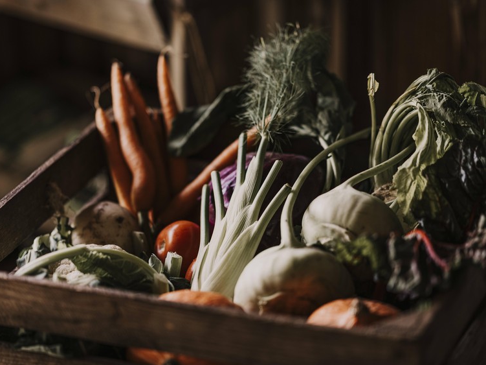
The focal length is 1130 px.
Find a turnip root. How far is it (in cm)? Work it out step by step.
Location: (291, 281)
Edge pixels: (235, 288), (349, 275)
Apparent span = √((349 − 235)² + (288 − 275)²) = 115 px
True span ≈ 10.2 cm
Depth = focal length × true span / apparent span = 1130 × 10.2 / 115 = 100.2 cm
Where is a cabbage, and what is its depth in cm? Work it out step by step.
Location: (281, 179)
Edge pixels: (209, 207), (323, 177)
Apparent span = √((323 − 209)² + (207 − 177)²) = 118 px
True span ≈ 12.4 cm
Depth = focal length × true span / apparent span = 1130 × 12.4 / 118 = 118.7 cm
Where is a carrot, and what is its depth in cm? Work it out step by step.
Location: (131, 146)
Edge pixels: (113, 63), (148, 211)
Apparent span = √((148 − 113)² + (211 − 63)²) = 152 px
True span ≈ 17.6 cm
Depth = focal length × true span / apparent span = 1130 × 17.6 / 152 = 130.8 cm
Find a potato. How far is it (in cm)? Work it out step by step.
Location: (105, 225)
Edge pixels: (74, 224), (139, 227)
Apparent span = √((139 − 74)² + (227 − 224)²) = 65 px
True span ≈ 7.1 cm
Depth = focal length × true span / apparent span = 1130 × 7.1 / 65 = 123.4 cm
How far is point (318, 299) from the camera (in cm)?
100.0
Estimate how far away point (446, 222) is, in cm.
107.2
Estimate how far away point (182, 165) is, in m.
1.342
